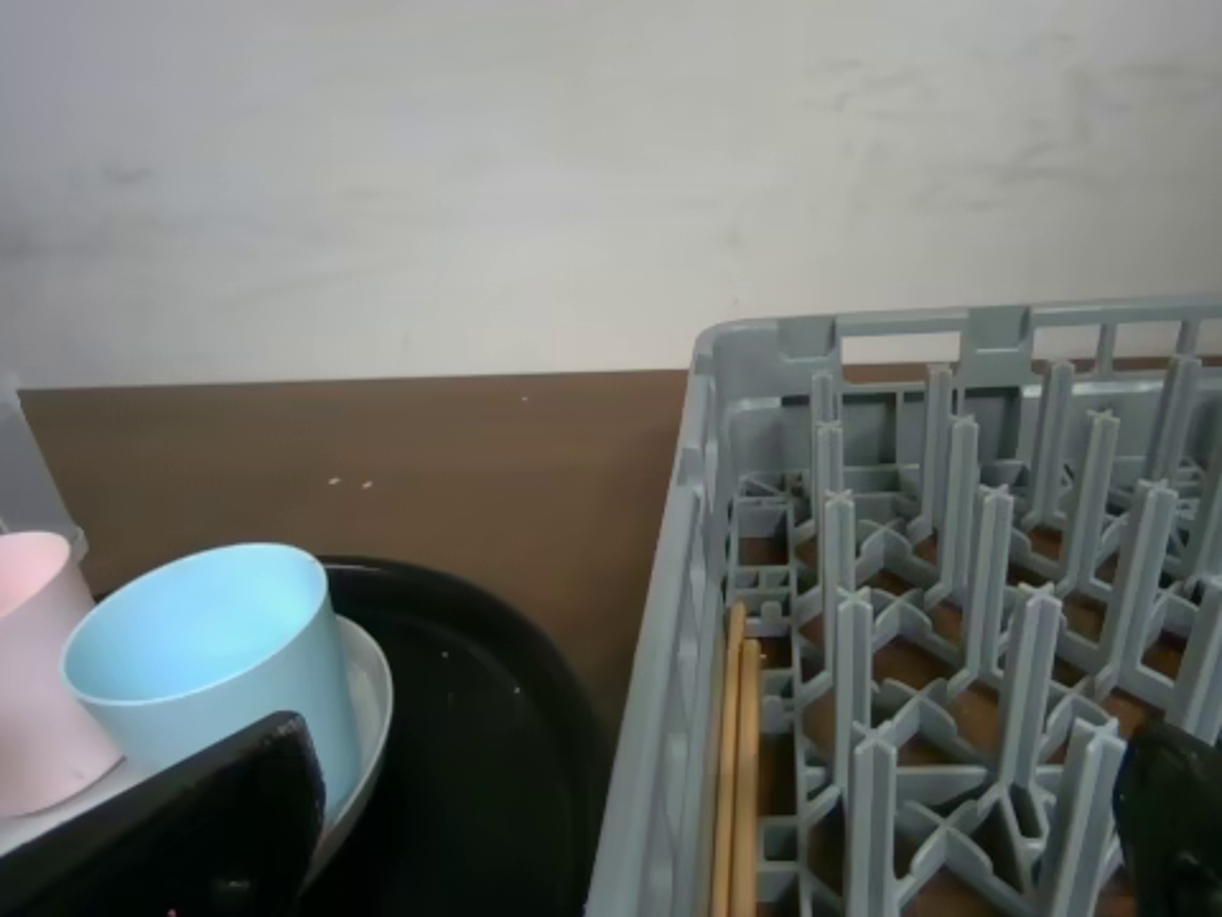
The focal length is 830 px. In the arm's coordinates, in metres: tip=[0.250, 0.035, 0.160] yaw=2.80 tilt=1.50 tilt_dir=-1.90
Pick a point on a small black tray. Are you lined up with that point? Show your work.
Small black tray: pixel (477, 829)
Going straight down, the gripper lands: below the picture
Error right in the picture: about -0.097 m
Error up in the picture: about 0.123 m
Picture right, in the arm's axes = (cos(yaw), sin(yaw)) = (cos(2.80), sin(2.80)) = (-0.942, 0.335)
Picture up, in the arm's axes = (-sin(yaw), cos(yaw)) = (-0.335, -0.942)
Move = error right * picture right + error up * picture up = -0.097 * (-0.942, 0.335) + 0.123 * (-0.335, -0.942) = (0.050, -0.148) m
Goal = tip + move = (0.250, 0.035) + (0.050, -0.148) = (0.300, -0.113) m
Distance to move = sqrt(0.050^2 + (-0.148)^2) = 0.156 m
Lined up (within 0.02 m)? 0.156 >= 0.02, so no
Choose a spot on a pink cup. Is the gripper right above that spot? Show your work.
Pink cup: pixel (3, 737)
Going straight down, the gripper lands: below the picture
Error right in the picture: about -0.248 m
Error up in the picture: about 0.127 m
Picture right, in the arm's axes = (cos(yaw), sin(yaw)) = (cos(2.80), sin(2.80)) = (-0.942, 0.335)
Picture up, in the arm's axes = (-sin(yaw), cos(yaw)) = (-0.335, -0.942)
Move = error right * picture right + error up * picture up = -0.248 * (-0.942, 0.335) + 0.127 * (-0.335, -0.942) = (0.191, -0.203) m
Goal = tip + move = (0.250, 0.035) + (0.191, -0.203) = (0.441, -0.168) m
Distance to move = sqrt(0.191^2 + (-0.203)^2) = 0.279 m
Lined up (within 0.02 m)? 0.279 >= 0.02, so no
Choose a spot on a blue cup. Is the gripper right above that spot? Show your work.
Blue cup: pixel (207, 650)
Going straight down, the gripper lands: below the picture
Error right in the picture: about -0.184 m
Error up in the picture: about 0.150 m
Picture right, in the arm's axes = (cos(yaw), sin(yaw)) = (cos(2.80), sin(2.80)) = (-0.942, 0.335)
Picture up, in the arm's axes = (-sin(yaw), cos(yaw)) = (-0.335, -0.942)
Move = error right * picture right + error up * picture up = -0.184 * (-0.942, 0.335) + 0.150 * (-0.335, -0.942) = (0.123, -0.203) m
Goal = tip + move = (0.250, 0.035) + (0.123, -0.203) = (0.373, -0.168) m
Distance to move = sqrt(0.123^2 + (-0.203)^2) = 0.237 m
Lined up (within 0.02 m)? 0.237 >= 0.02, so no
